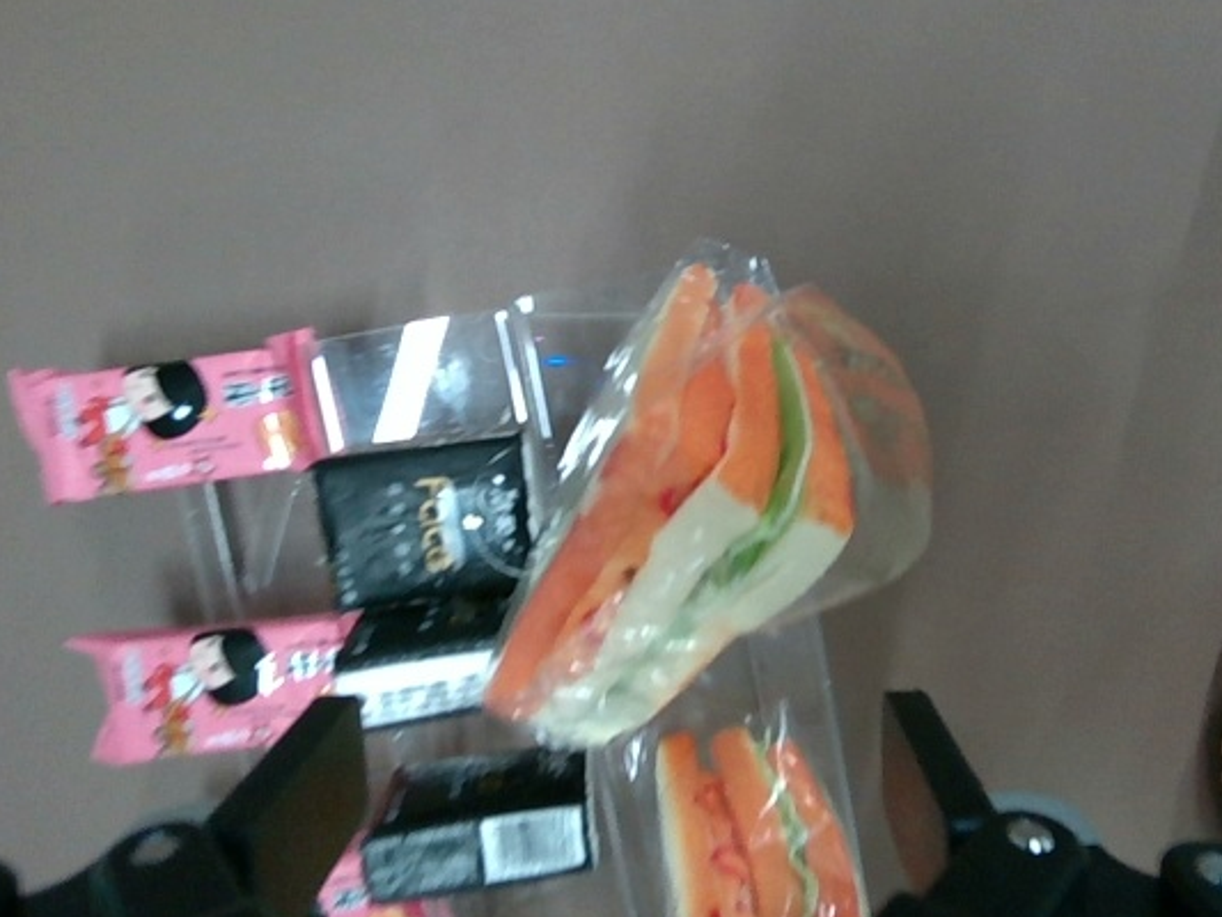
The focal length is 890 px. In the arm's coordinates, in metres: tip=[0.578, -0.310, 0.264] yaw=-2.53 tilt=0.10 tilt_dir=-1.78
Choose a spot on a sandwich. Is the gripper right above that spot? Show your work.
Sandwich: at (711, 512)
Spot straight below the gripper: (629, 614)
Error right in the image ~ 0.016 m
Error up in the image ~ 0.029 m
Image right, in the arm's axes = (cos(yaw), sin(yaw)) = (cos(-2.53), sin(-2.53)) = (-0.819, -0.574)
Image up, in the arm's axes = (-sin(yaw), cos(yaw)) = (0.574, -0.819)
Move = error right * image right + error up * image up = 0.016 * (-0.819, -0.574) + 0.029 * (0.574, -0.819) = (0.004, -0.033) m
New position = tip + move = (0.578, -0.310) + (0.004, -0.033) = (0.582, -0.343) m
Length of the move = sqrt(0.004**2 + (-0.033)**2) = 0.033 m
Lined up (within 0.02 m)? 0.033 >= 0.02, so no
